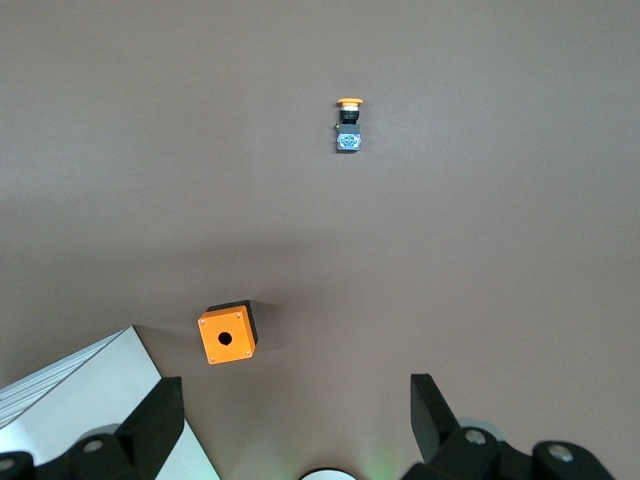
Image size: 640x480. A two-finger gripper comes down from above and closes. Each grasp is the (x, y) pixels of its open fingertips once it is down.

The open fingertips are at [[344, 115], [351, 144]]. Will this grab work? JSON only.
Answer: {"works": false, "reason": "too_narrow"}

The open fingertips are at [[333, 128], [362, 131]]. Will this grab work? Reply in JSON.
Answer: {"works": true}

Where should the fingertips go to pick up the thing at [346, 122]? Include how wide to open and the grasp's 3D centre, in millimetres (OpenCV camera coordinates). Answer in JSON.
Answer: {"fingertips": [[331, 125], [365, 127]], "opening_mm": 53, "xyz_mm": [41, -180, 604]}

